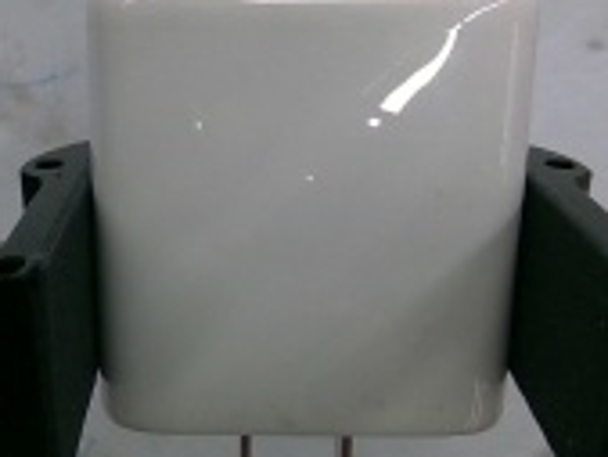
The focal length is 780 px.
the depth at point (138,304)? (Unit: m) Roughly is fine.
0.09 m

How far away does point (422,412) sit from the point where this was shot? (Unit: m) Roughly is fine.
0.10 m

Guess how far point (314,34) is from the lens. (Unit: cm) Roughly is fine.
8 cm

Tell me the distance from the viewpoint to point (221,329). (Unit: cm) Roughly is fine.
9 cm

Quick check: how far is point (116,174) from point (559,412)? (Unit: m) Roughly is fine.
0.05 m

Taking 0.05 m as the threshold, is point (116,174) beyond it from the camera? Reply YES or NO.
YES

